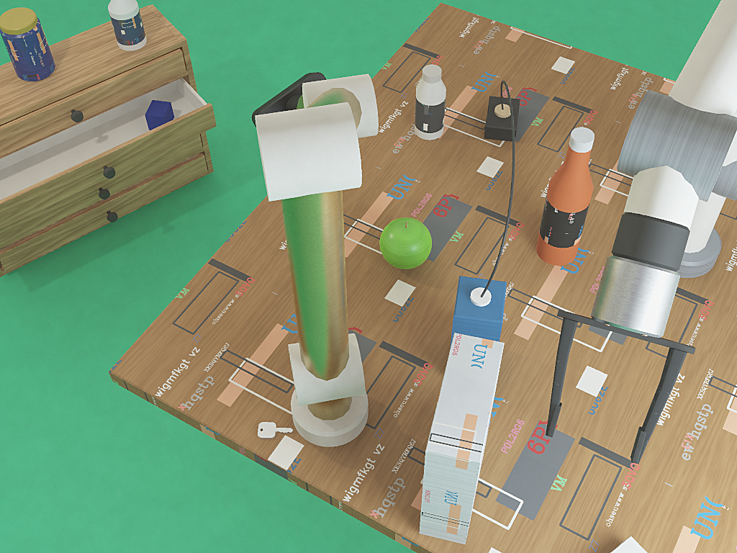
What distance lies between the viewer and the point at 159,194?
239.7 centimetres

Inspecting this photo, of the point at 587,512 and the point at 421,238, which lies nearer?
the point at 587,512

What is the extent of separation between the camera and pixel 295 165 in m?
0.765

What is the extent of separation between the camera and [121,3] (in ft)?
6.661

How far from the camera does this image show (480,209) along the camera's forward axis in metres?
1.413

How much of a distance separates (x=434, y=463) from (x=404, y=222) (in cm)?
45.4

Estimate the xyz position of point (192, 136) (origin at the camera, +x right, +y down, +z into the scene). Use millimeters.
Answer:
(-418, -333, 2171)

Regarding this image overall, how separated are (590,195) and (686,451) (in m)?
0.357

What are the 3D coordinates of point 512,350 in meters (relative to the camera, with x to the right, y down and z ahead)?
(0.198, 0.101, 1.251)

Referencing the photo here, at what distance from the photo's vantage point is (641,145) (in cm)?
80.7

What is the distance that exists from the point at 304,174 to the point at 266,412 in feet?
1.663

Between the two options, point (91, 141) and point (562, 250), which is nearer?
point (562, 250)

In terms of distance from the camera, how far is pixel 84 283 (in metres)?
2.248

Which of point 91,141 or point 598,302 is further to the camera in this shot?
point 91,141

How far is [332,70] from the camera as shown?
273.6 cm

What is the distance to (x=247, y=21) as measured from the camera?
2890 mm

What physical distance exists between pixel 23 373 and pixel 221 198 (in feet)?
2.206
